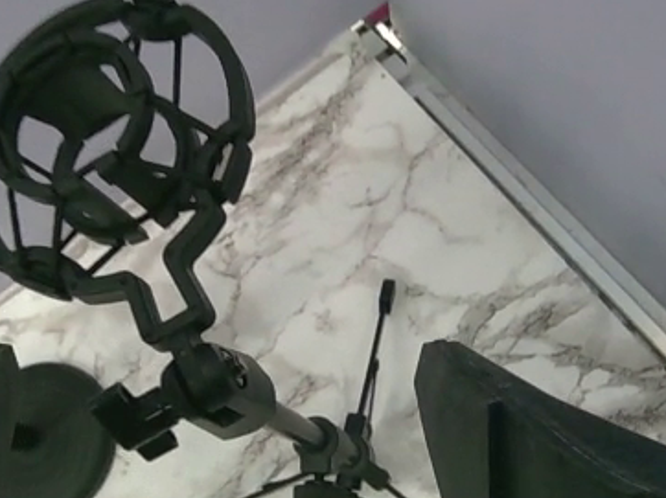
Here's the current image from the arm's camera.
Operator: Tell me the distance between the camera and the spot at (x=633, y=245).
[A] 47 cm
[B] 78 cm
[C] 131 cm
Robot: [A]
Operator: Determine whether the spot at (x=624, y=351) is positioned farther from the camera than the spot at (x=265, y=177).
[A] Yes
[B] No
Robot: [B]
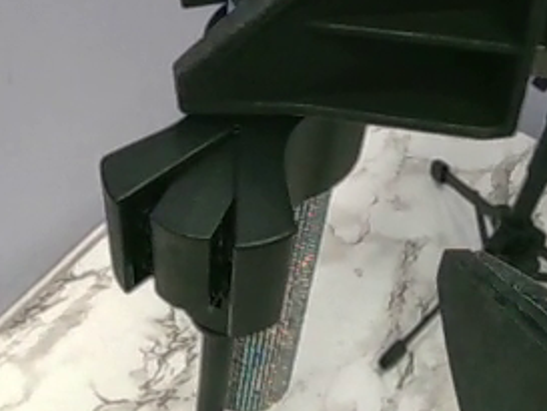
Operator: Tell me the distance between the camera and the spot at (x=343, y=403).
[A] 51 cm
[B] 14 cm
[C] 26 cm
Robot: [A]
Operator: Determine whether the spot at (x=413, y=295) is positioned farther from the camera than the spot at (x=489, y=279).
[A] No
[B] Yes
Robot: [B]
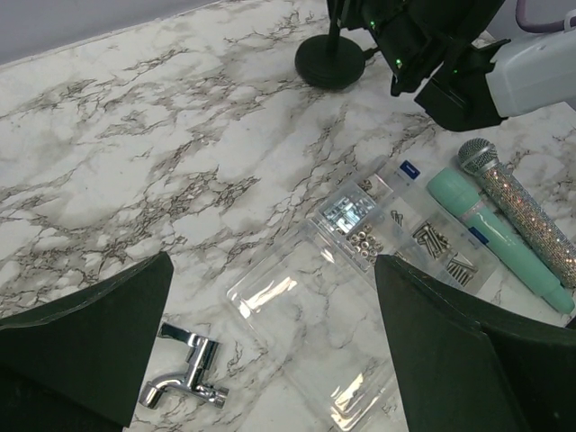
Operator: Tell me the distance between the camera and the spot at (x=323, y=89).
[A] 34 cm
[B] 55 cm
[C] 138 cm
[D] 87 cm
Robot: [B]
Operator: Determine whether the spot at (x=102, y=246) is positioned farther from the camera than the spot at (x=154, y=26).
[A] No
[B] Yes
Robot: [A]
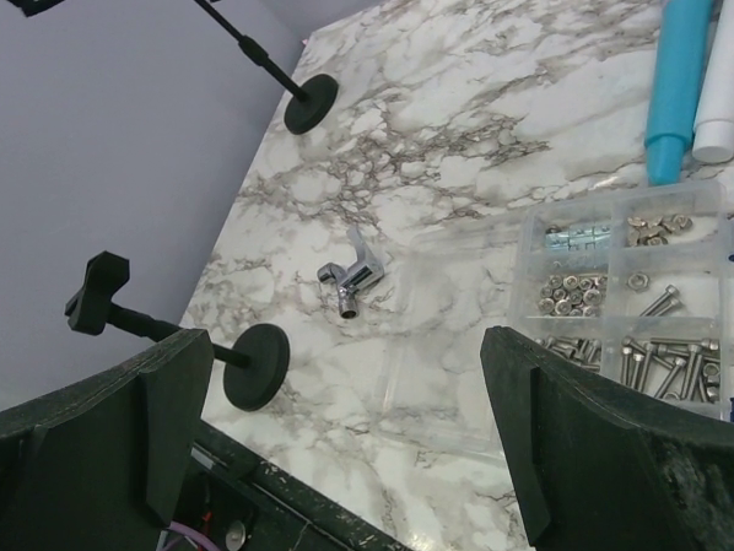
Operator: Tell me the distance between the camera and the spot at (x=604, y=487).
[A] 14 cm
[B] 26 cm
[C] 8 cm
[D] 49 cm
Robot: [C]
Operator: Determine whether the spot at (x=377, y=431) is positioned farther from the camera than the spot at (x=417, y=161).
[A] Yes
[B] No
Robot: [B]
